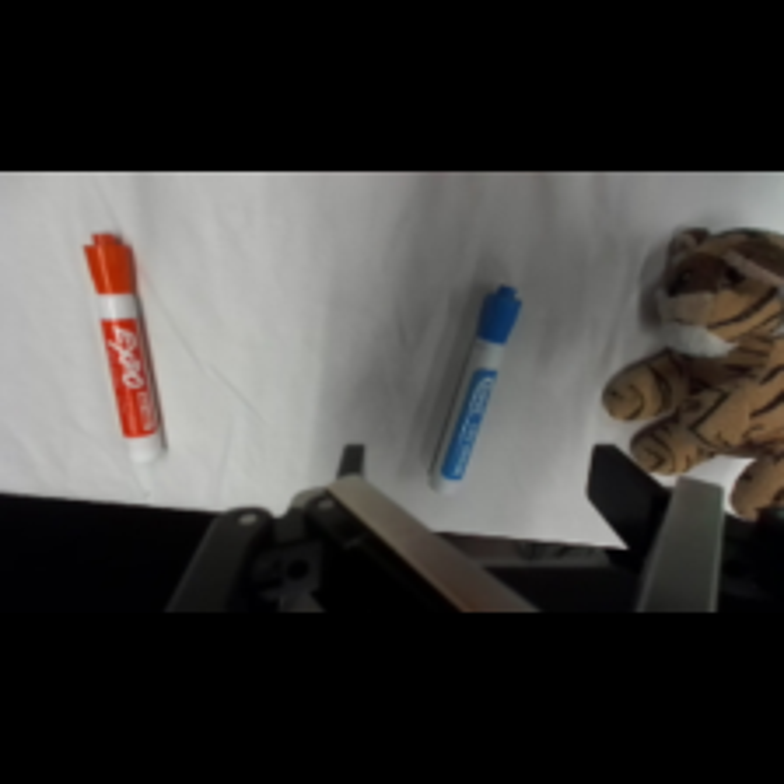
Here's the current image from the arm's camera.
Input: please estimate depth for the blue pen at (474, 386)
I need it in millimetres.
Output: Approximately 236 millimetres.
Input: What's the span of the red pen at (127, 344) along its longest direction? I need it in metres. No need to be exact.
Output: Approximately 0.13 metres.
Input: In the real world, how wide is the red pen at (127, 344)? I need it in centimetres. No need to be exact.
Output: Approximately 2 centimetres.
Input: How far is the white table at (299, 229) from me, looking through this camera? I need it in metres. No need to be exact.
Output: Approximately 0.22 metres.
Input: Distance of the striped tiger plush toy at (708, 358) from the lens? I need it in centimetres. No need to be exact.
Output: Approximately 20 centimetres.
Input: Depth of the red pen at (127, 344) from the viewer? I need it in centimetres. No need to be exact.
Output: Approximately 22 centimetres.
